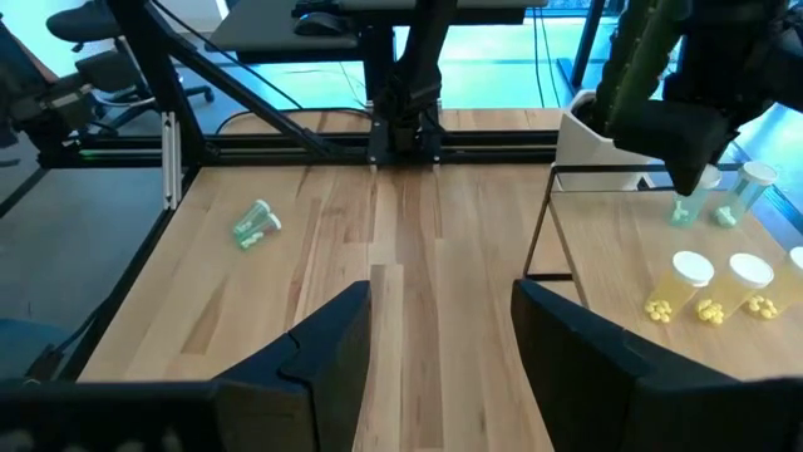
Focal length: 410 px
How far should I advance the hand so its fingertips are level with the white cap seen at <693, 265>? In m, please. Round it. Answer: 0.16 meters
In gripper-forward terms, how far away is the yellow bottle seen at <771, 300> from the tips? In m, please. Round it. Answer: 0.18 meters
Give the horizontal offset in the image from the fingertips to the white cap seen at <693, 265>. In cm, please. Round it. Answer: Right by 19 centimeters
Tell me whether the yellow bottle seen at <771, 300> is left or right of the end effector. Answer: Right
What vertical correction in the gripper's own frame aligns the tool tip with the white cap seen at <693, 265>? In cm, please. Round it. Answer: Down by 7 centimeters
